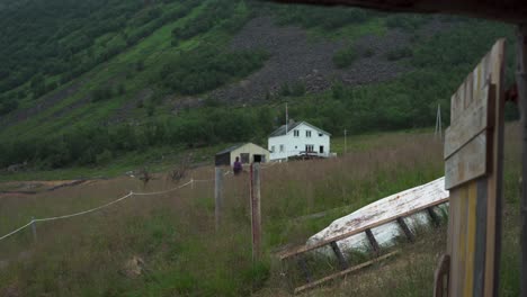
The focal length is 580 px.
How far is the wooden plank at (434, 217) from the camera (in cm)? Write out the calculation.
Endpoints: (429, 206), (438, 226)
True span ≈ 23.8 cm
Span in the image = √((438 - 429)² + (226 - 206)²) = 22 px
Distance = focal length × true span / span in the image = 580 × 23.8 / 22 = 627.5 cm
